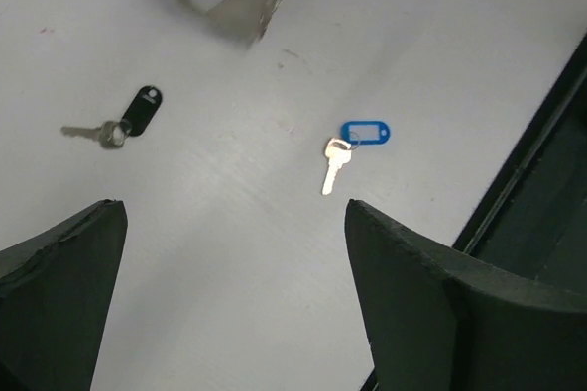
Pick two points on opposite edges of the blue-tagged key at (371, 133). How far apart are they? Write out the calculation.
Physical size ≈ 4.9 cm
Edge pixels: (341, 133), (390, 133)
Size in the image = 390 - 341 = 49 px
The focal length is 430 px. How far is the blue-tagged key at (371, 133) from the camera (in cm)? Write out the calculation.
Distance from the camera = focal length * physical size / size in the image = 430 * 4.9 / 49 = 43.0 cm
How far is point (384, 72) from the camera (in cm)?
41.4
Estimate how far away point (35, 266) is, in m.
0.09
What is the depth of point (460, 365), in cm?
7.2
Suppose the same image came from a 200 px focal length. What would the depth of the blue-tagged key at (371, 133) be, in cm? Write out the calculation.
Distance from the camera = focal length * physical size / size in the image = 200 * 4.9 / 49 = 20.0 cm
